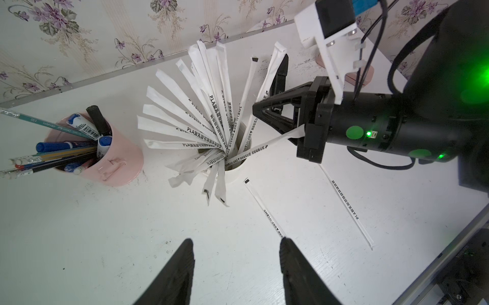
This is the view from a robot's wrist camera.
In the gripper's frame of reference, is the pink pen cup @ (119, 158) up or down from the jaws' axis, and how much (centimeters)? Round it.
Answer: down by 5 cm
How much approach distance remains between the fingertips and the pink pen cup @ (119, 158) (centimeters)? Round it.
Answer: 19 cm
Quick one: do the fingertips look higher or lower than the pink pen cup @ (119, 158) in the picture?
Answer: lower
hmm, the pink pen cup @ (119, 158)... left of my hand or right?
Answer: left
